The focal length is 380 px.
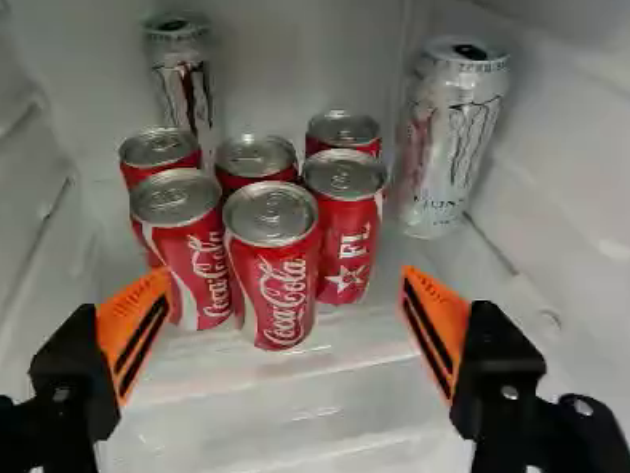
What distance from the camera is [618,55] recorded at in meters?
0.207

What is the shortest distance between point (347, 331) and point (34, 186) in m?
0.293

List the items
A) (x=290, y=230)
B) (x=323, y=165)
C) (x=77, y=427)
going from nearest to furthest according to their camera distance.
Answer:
(x=77, y=427) < (x=290, y=230) < (x=323, y=165)

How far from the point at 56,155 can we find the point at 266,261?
295 mm

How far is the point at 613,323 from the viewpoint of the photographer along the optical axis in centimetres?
25.0

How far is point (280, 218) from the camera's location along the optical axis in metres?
0.204

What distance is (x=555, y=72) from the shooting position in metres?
0.245

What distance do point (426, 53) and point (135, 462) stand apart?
40.9 cm

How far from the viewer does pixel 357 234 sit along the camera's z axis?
9.47 inches

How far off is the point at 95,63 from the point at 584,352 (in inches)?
17.91

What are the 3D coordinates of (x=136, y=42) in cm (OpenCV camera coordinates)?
(-16.5, -18.0, 32.7)

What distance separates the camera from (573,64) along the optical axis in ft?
0.764

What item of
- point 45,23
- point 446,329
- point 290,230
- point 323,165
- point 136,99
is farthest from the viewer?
point 136,99

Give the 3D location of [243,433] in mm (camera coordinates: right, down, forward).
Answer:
(-69, 186, 374)

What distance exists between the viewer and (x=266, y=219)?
0.203 metres

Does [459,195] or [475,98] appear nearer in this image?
[475,98]

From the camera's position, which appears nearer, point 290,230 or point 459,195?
point 290,230

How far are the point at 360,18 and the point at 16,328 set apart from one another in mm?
403

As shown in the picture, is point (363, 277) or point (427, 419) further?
point (427, 419)

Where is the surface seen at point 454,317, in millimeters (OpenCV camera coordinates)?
(53, 30, 154)

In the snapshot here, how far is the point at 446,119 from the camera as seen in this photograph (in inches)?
10.37

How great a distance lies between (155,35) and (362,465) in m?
0.574

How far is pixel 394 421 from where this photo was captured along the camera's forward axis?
15.57 inches
